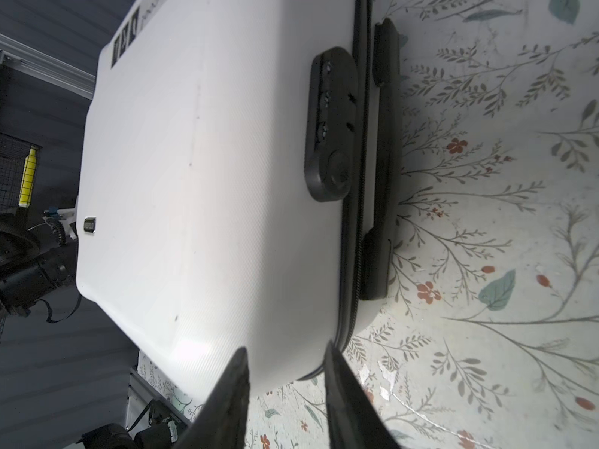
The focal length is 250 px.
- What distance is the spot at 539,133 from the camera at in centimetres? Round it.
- 20 centimeters.
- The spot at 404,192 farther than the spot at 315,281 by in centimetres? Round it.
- 13 centimeters.
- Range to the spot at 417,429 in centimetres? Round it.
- 23 centimeters.
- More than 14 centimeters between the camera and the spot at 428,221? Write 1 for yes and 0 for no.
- 1
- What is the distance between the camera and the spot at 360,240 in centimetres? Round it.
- 15 centimeters.
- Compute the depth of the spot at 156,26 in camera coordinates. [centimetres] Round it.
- 17 centimeters.
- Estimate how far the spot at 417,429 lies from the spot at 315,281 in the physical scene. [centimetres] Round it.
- 20 centimeters.
